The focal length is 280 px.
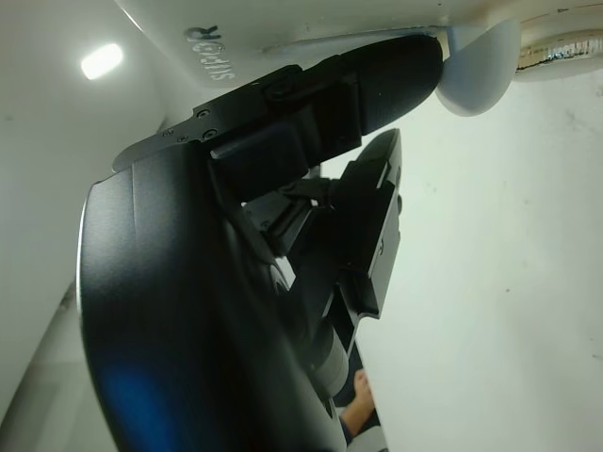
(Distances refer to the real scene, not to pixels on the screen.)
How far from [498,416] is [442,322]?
2.55 inches

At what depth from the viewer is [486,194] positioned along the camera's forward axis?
0.15 metres

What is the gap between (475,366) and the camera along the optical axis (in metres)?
0.19

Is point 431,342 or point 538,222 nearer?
point 538,222

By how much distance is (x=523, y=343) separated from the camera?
147 mm

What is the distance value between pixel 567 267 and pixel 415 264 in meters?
0.12

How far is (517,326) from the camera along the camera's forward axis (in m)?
0.15

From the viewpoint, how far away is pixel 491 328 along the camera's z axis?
0.550 feet

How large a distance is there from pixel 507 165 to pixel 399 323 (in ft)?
0.72

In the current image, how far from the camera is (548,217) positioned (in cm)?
12.0

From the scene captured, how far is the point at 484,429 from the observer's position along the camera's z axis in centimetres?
19.6

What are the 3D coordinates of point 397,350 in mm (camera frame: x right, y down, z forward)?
(120, 154, 326)

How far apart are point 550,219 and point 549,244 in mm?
12

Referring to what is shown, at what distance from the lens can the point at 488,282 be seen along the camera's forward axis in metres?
0.16

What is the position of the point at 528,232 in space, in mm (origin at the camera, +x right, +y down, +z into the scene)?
(110, 6, 131)

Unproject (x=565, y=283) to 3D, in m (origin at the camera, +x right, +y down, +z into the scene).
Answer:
(0.119, 0.029, 0.120)

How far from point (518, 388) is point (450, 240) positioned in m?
0.09

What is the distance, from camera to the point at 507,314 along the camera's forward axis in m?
0.15

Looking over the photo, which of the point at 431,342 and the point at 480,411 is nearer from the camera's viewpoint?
the point at 480,411

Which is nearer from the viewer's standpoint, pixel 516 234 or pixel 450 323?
pixel 516 234

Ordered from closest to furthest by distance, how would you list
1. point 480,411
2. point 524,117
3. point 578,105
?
point 578,105 → point 524,117 → point 480,411

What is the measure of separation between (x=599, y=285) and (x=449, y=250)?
8.3cm

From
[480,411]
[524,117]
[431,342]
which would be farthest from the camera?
[431,342]
